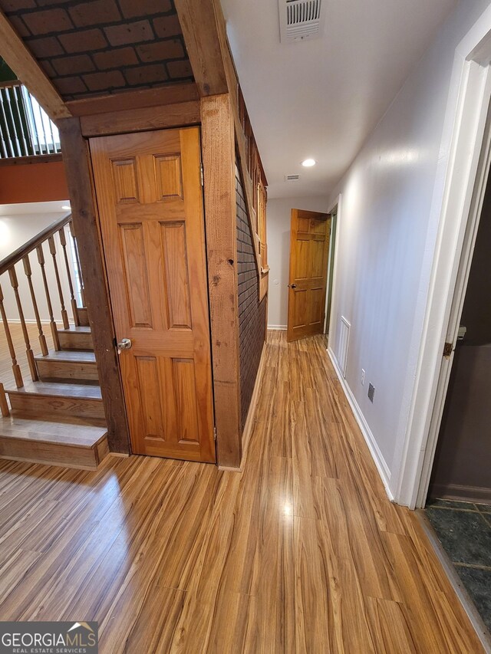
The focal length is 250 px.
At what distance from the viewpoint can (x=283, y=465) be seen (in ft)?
5.60

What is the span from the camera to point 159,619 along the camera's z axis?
96cm

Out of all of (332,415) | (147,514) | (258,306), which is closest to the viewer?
(147,514)

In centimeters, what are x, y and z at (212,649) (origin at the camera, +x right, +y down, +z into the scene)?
(-12, 115, 88)

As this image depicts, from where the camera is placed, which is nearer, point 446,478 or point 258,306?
point 446,478

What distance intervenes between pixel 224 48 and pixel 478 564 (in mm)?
2564

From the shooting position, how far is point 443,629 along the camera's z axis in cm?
93

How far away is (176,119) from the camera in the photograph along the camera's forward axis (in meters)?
1.27

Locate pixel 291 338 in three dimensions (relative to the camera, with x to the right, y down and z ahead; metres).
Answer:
(0.77, 0.19, 4.16)

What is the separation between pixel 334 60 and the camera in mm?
1310

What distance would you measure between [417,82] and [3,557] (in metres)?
3.18

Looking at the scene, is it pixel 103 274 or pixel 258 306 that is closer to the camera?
pixel 103 274

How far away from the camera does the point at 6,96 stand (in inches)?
120

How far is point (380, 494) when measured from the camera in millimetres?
1473

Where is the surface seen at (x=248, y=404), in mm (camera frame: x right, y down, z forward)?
(30, 680, 2174)

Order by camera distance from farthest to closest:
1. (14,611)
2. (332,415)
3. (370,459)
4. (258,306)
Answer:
(258,306), (332,415), (370,459), (14,611)

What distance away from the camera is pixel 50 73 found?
1226 millimetres

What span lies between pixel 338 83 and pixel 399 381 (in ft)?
5.90

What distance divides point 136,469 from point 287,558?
42.7 inches

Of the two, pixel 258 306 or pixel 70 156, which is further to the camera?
pixel 258 306

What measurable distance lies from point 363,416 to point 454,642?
1236 mm

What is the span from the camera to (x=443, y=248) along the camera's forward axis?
108 cm

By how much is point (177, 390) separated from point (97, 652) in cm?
105
